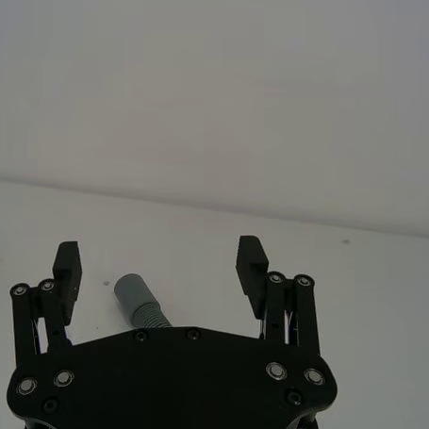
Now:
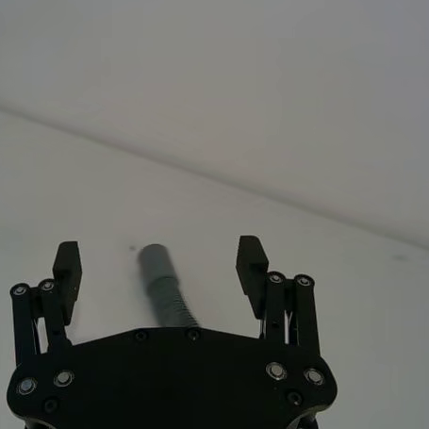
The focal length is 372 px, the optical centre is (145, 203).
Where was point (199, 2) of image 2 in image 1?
[123, 46]
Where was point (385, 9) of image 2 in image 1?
[283, 37]
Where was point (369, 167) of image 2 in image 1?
[298, 171]
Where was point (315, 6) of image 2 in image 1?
[226, 39]
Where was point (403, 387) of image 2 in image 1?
[369, 360]
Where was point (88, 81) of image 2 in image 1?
[26, 131]
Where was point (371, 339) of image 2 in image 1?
[334, 324]
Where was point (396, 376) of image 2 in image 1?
[362, 352]
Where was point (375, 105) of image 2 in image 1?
[292, 117]
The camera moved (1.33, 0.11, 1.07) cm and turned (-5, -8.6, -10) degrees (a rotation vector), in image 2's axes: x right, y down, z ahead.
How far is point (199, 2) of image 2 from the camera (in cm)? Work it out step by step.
Same point in image 1: (123, 46)
Lens distortion: small
Corrected for the turn = (123, 46) rotated by (5, 8.6, 10) degrees = (211, 8)
Disparity in x = 211 − 199 = 12 px
Pixels from centre = 211 − 145 = 66 px
Depth = (focal length × move right − pixels from centre × move ahead) ÷ disparity = (372 × 1.33 − 66 × 1.07) ÷ 12 = (494.76 − 70.62) ÷ 12 = 424.14 ÷ 12 = 35.3 cm
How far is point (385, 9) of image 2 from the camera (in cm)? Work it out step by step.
Same point in image 1: (283, 37)
Lens distortion: small
Corrected for the turn = (283, 37) rotated by (5, 8.6, 10) degrees = (393, 17)
Disparity in x = 393 − 385 = 8 px, too small to triangulate
Depth by eye ≈ 30.1 cm
